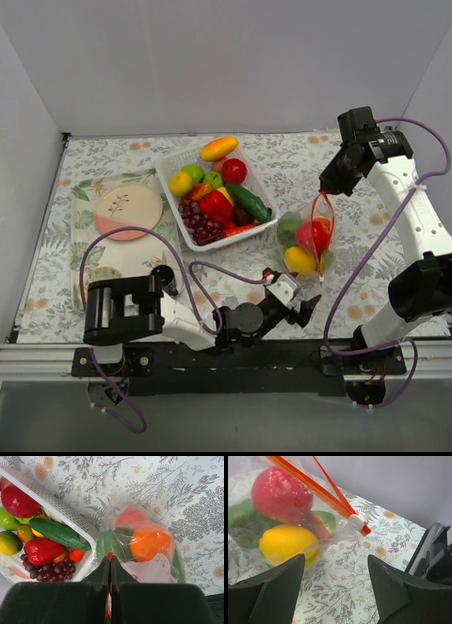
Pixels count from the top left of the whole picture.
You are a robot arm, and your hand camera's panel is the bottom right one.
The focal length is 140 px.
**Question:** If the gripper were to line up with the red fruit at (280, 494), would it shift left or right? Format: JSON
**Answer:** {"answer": "left"}

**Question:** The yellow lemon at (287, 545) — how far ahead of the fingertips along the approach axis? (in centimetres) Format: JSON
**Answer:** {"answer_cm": 3.2}

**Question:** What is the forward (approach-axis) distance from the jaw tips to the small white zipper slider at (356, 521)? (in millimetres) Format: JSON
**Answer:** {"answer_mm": 16}

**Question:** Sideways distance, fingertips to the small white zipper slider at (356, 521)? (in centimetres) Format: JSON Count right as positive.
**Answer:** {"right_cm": 2.0}

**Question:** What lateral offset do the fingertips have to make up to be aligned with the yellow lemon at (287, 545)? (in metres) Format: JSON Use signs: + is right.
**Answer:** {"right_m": -0.066}

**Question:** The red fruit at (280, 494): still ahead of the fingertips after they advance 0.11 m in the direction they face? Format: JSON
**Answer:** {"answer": false}

